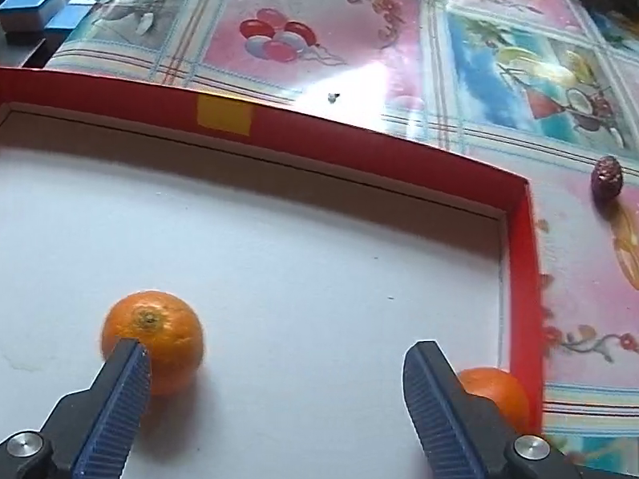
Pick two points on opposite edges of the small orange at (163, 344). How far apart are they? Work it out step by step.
Physical span ~ 3.2 cm
Edge pixels: (114, 305), (195, 369)
Span in pixels = sqrt((195 - 114)**2 + (369 - 305)**2) = 103 px
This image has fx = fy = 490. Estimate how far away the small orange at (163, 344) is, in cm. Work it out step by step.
Distance from the camera = focal length * physical span / span in pixels = 490 * 3.2 / 103 = 15.2 cm
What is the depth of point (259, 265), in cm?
19.0
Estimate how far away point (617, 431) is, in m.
0.157
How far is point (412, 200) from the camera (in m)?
0.214
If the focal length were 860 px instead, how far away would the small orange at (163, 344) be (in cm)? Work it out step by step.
Distance from the camera = focal length * physical span / span in pixels = 860 * 3.2 / 103 = 26.7 cm
